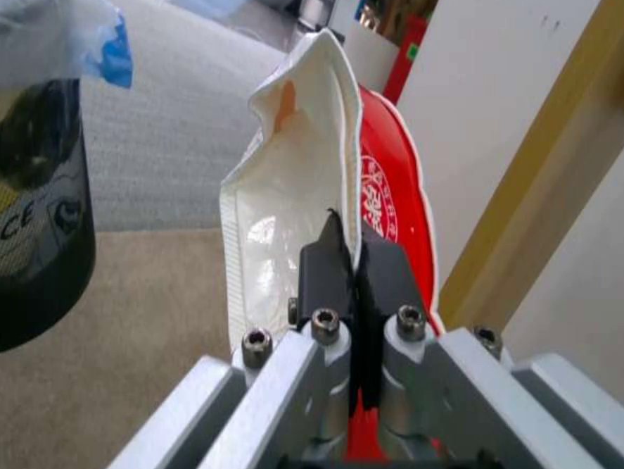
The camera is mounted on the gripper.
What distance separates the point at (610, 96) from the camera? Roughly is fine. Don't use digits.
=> thirty centimetres
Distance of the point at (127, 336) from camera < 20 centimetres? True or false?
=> false
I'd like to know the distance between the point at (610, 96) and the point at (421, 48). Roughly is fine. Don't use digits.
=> eighty-two centimetres
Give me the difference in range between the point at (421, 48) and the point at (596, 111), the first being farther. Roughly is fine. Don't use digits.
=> seventy-five centimetres
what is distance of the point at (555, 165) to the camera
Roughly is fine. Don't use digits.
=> thirty-one centimetres
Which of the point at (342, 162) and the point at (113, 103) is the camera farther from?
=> the point at (113, 103)
